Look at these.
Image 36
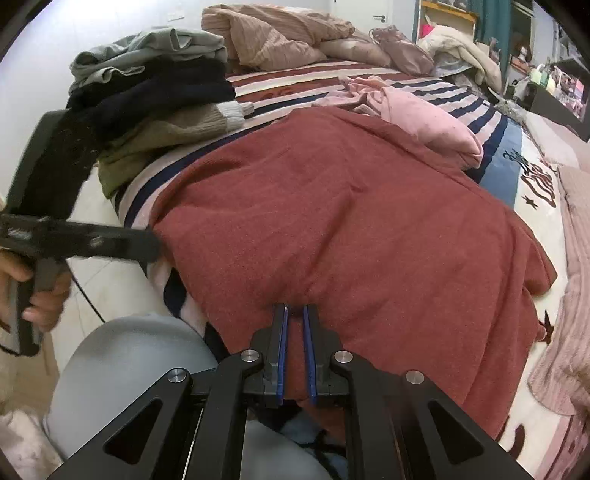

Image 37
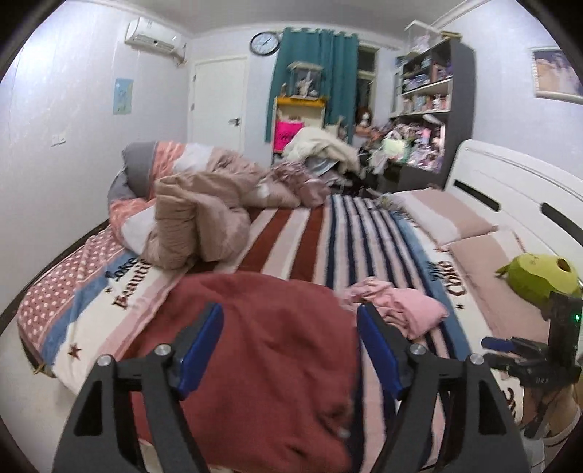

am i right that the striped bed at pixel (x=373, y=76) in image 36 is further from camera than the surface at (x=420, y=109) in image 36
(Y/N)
Y
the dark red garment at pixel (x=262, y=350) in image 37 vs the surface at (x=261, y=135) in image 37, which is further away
the surface at (x=261, y=135) in image 37
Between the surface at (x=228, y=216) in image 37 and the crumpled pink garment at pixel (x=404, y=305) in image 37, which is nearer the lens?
the crumpled pink garment at pixel (x=404, y=305) in image 37
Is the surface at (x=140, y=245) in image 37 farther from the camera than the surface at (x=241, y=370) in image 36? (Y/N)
Y
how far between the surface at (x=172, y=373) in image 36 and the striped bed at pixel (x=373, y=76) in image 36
49.4 centimetres
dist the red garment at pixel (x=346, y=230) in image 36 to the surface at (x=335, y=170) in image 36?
6.3 centimetres
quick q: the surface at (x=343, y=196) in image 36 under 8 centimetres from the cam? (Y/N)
N
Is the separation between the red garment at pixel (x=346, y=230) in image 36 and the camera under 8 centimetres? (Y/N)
N
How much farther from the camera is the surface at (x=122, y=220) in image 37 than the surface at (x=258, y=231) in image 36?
50.4 centimetres
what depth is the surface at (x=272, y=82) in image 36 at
50.6 centimetres
